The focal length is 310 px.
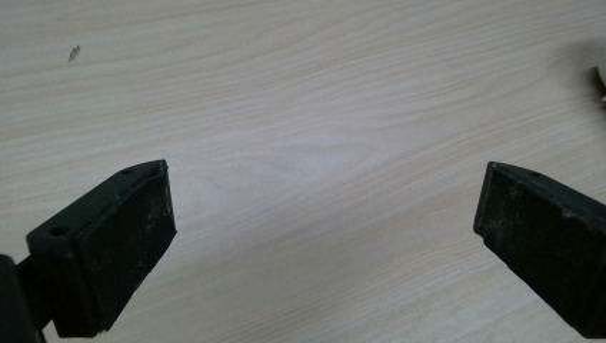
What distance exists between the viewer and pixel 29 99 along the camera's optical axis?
8.49 inches

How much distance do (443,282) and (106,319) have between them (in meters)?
0.191

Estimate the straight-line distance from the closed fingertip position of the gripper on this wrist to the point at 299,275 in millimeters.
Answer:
95

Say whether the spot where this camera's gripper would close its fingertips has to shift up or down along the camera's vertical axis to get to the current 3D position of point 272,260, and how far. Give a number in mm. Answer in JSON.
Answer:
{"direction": "down", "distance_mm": 47}

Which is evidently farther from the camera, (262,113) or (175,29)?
(175,29)

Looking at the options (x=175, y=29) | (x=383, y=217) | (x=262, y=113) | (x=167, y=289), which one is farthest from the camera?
(x=175, y=29)

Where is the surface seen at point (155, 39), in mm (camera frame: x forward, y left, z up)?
(249, 120, 107)

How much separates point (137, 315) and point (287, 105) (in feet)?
0.551

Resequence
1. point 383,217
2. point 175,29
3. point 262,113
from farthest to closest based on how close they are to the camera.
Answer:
point 175,29 → point 262,113 → point 383,217

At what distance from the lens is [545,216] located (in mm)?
73

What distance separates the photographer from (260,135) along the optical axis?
22.5cm

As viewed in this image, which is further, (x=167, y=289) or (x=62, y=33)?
(x=62, y=33)

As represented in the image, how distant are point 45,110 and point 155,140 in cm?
7.9

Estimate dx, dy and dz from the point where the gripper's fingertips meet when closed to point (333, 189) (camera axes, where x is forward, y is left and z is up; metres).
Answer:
(0.101, -0.011, -0.005)

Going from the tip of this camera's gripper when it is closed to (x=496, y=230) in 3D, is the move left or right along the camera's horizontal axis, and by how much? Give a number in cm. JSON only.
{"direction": "right", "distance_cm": 4.6}

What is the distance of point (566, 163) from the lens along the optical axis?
247 millimetres

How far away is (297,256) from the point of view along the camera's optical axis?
7.64 inches

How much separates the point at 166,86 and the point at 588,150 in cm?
34.3

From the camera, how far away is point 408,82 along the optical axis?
26.2 cm

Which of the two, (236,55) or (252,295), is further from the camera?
(236,55)

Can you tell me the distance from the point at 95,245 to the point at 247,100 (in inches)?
7.37

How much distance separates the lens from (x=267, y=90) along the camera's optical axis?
0.793ft

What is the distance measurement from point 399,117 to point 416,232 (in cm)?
9.1

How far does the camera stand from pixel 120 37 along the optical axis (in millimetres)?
246

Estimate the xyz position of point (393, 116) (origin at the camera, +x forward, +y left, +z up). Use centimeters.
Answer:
(24.6, -7.2, 4.4)

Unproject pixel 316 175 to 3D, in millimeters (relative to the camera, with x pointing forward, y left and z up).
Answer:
(218, -9, -2)

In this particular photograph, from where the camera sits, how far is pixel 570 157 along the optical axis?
0.250 metres
